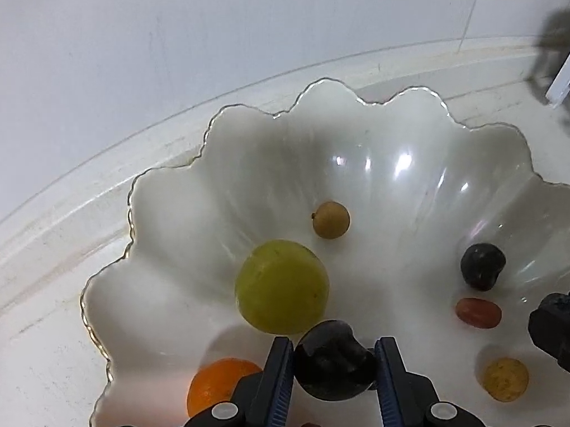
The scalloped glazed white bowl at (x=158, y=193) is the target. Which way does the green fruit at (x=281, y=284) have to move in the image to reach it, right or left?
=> left
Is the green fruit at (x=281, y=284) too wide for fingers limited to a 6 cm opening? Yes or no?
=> no
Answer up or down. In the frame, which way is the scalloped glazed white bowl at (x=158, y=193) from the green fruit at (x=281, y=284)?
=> up
